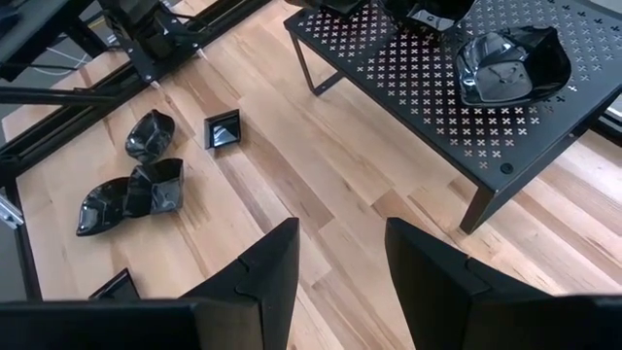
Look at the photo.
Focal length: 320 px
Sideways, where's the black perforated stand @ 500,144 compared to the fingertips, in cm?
For the black perforated stand @ 500,144: 14.7 cm right.

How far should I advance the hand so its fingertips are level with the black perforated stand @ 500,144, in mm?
168 mm forward.

